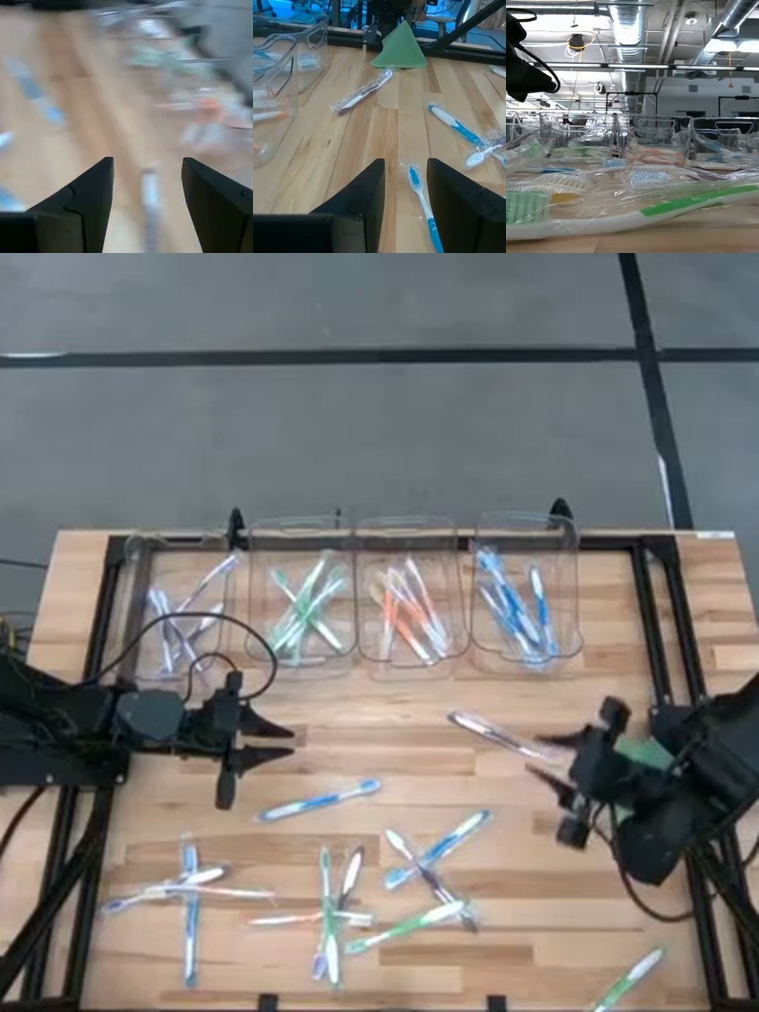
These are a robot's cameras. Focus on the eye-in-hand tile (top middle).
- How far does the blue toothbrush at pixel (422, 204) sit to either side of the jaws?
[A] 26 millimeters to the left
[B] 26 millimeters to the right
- [B] 26 millimeters to the right
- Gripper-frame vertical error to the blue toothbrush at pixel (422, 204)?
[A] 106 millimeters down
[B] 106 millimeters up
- [A] 106 millimeters down
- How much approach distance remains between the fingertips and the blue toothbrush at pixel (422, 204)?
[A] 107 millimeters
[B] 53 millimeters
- [A] 107 millimeters
